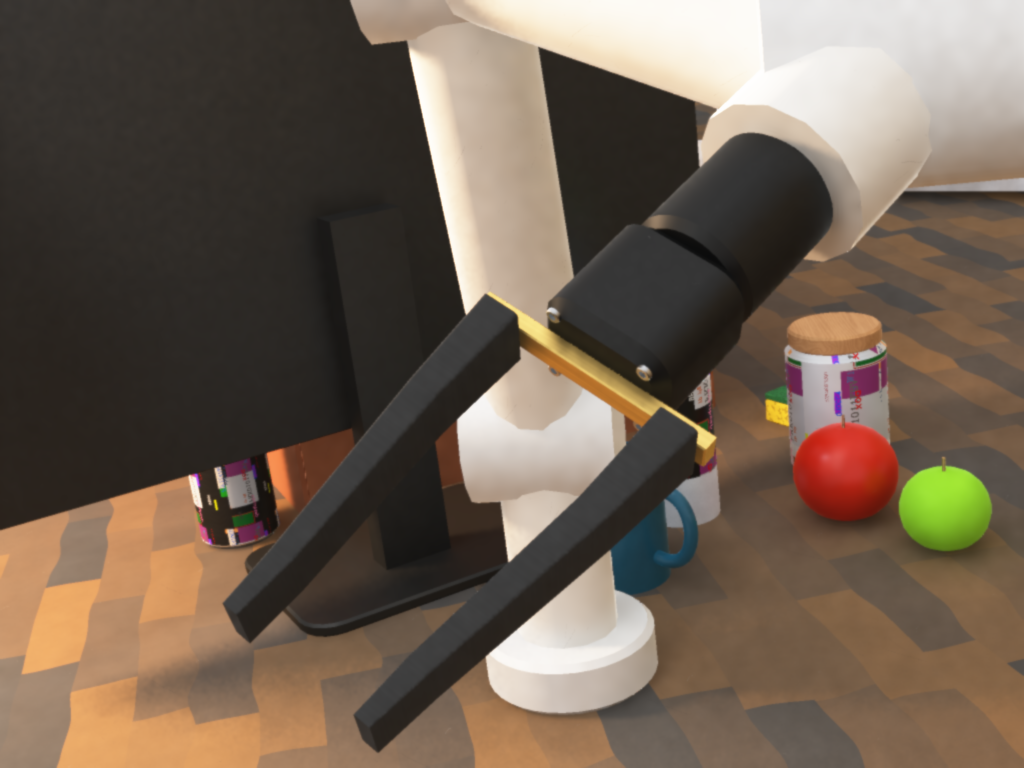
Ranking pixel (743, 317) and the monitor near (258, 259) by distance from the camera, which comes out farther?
monitor near (258, 259)

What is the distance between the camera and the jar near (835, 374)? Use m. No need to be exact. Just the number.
1.08

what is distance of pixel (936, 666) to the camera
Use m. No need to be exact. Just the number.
0.83

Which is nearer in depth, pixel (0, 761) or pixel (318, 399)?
pixel (0, 761)

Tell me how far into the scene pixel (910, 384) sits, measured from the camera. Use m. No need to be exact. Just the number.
1.31

